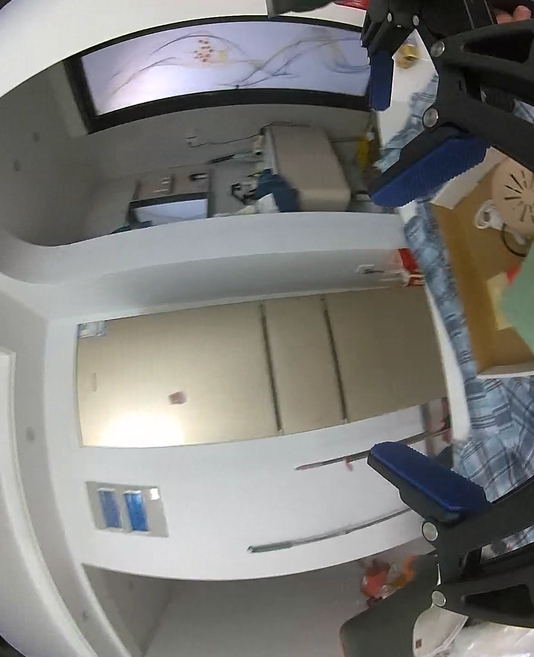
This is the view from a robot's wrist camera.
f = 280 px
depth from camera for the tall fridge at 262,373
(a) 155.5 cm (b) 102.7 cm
(b) 102.7 cm
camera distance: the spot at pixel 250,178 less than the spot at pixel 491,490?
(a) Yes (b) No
(b) No
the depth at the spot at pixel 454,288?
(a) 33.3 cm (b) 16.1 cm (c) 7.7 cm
(a) 33.3 cm
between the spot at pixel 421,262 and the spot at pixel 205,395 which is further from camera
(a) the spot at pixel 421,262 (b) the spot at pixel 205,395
(b) the spot at pixel 205,395
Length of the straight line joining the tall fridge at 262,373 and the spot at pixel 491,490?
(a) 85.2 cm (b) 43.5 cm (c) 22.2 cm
(a) 85.2 cm
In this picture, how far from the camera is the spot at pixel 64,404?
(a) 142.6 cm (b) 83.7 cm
(a) 142.6 cm
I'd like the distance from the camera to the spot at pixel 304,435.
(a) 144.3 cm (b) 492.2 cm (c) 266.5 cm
(a) 144.3 cm
